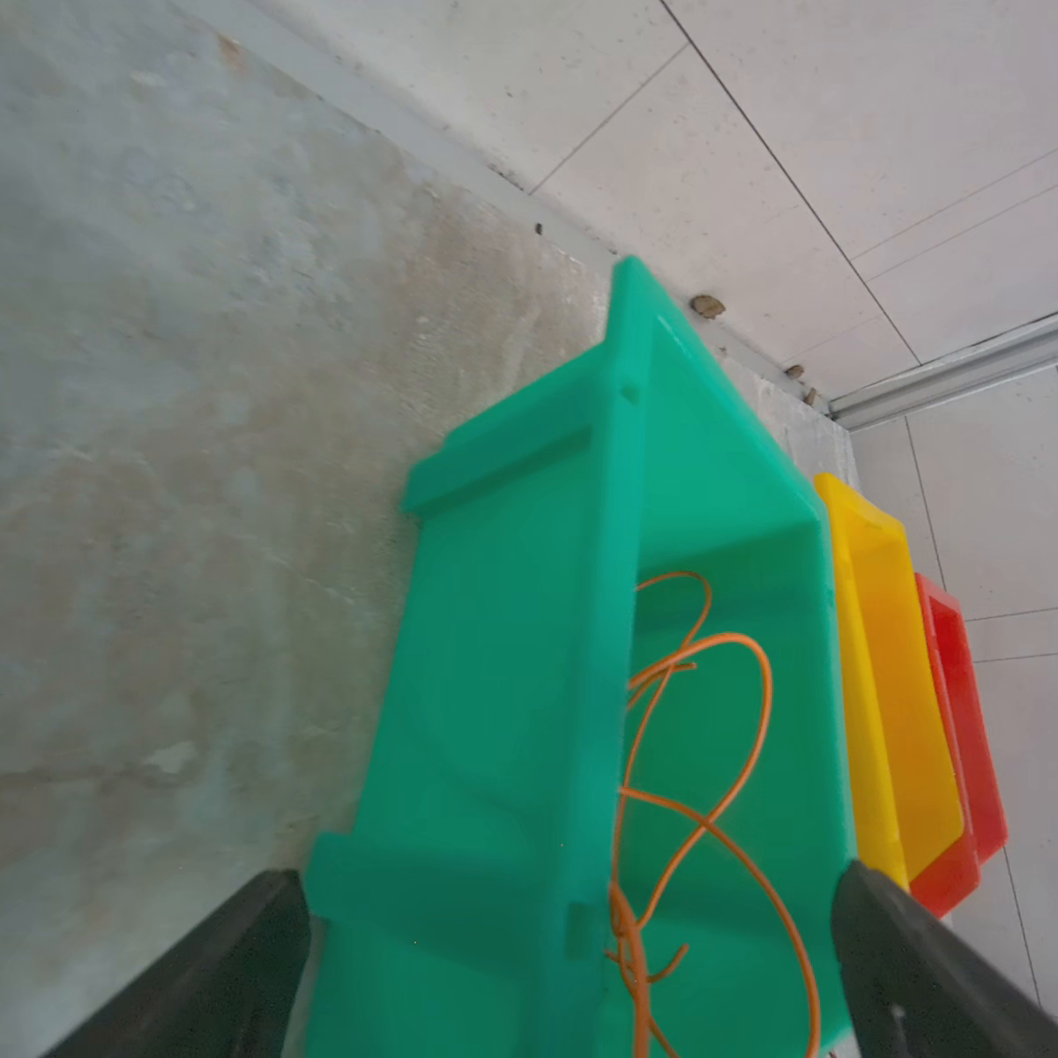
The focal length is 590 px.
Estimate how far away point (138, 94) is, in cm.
13.2
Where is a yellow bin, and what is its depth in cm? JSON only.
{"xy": [905, 729], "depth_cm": 28.4}
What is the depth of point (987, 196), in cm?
32.2
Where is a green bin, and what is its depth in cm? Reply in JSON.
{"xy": [622, 475], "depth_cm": 11.5}
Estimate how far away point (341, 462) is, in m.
0.153
